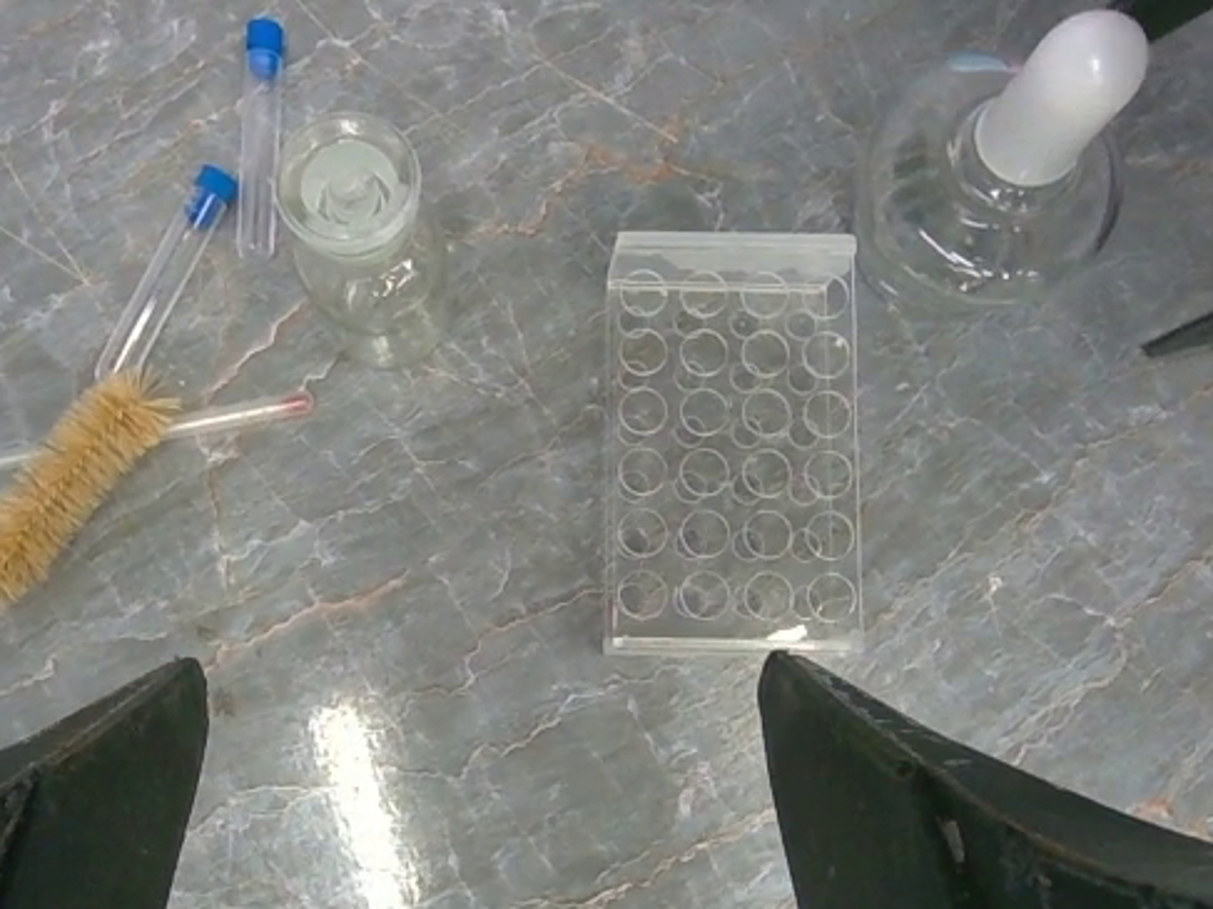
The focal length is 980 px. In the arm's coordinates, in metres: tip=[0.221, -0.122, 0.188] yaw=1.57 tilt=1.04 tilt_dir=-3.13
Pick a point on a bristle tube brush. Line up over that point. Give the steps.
Bristle tube brush: pixel (58, 489)
Spot straight below the gripper: (495, 703)
Gap right in the picture ≈ -0.141 m
Gap up in the picture ≈ 0.068 m
Picture right, in the arm's axes = (cos(yaw), sin(yaw)) = (cos(1.57), sin(1.57)) = (0.001, 1.000)
Picture up, in the arm's axes = (-sin(yaw), cos(yaw)) = (-1.000, 0.001)
Move = gap right × picture right + gap up × picture up = -0.141 × (0.001, 1.000) + 0.068 × (-1.000, 0.001) = (-0.068, -0.141) m
Goal = tip + move = (0.221, -0.122) + (-0.068, -0.141) = (0.153, -0.263) m
Length of the move = √((-0.068)² + (-0.141)²) = 0.157 m
Lined up before the move (within 0.02 m)? 0.157 ≥ 0.02, so no
